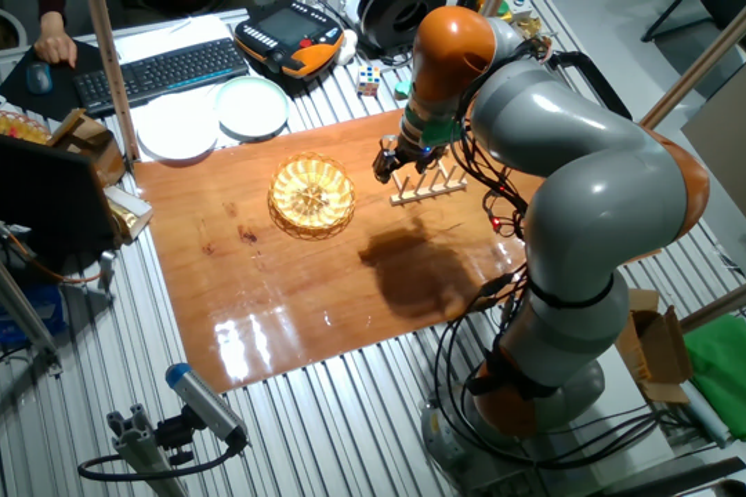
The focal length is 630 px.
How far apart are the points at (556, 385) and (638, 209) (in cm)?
31.8
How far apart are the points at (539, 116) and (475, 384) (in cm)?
42.5
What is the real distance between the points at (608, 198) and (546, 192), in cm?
6.8
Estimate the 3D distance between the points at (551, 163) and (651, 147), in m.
0.12
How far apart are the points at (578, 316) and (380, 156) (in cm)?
55.5
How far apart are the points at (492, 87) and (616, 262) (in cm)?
29.5
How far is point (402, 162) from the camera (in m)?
1.26
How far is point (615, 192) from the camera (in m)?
0.70
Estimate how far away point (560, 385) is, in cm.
90.2
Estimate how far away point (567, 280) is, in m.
0.76
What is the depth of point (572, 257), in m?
0.72
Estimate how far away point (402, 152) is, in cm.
123.5
